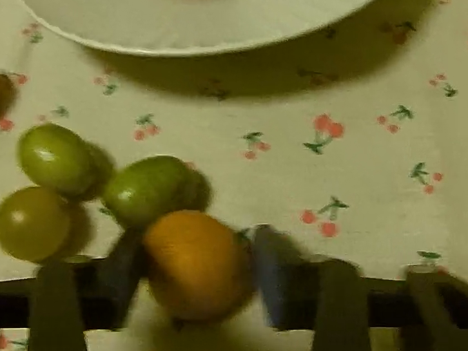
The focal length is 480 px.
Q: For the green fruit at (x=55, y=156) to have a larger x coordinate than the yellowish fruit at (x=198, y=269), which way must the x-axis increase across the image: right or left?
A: left
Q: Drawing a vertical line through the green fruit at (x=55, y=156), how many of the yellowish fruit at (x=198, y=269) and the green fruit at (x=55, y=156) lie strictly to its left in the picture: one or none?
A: none
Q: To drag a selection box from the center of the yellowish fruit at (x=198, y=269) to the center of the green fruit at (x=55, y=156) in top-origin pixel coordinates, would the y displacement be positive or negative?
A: negative
